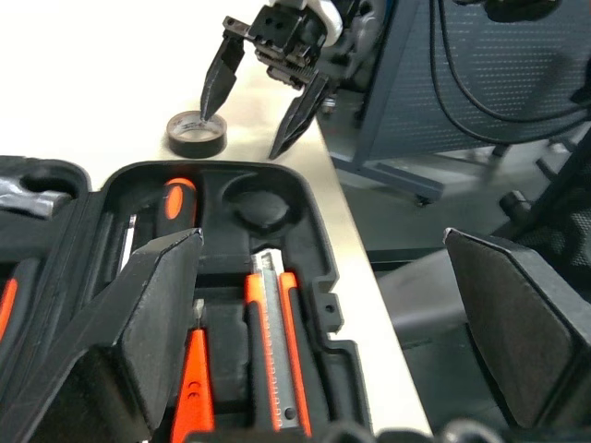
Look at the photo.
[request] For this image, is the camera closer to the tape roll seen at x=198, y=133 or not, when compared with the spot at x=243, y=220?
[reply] No.
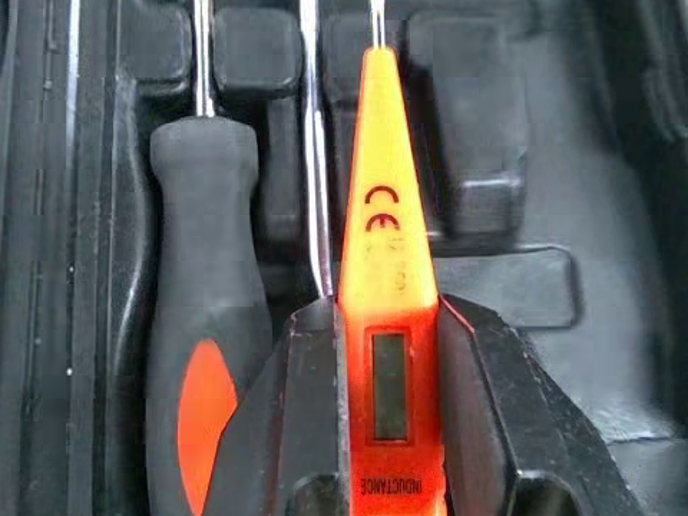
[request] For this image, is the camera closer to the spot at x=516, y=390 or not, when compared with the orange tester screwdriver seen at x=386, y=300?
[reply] Yes.
